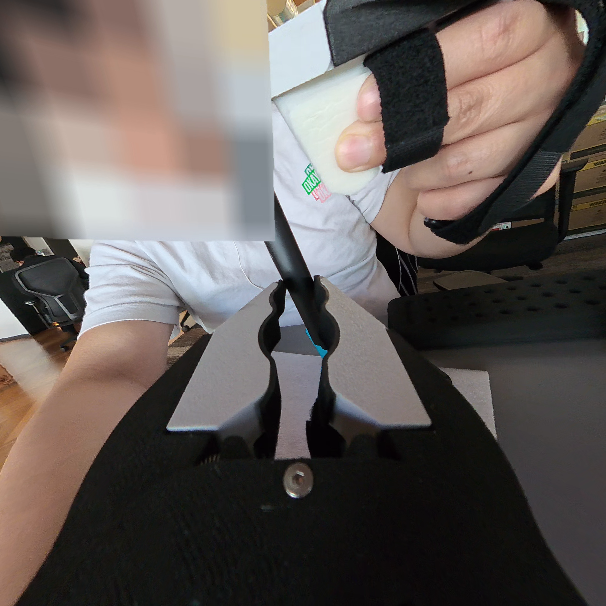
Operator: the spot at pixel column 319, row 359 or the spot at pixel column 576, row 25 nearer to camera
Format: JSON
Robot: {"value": "spot at pixel column 576, row 25"}
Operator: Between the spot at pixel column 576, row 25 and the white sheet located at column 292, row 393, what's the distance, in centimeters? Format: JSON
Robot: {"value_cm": 28.0}
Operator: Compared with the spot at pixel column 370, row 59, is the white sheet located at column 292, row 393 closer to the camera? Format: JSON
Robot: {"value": false}
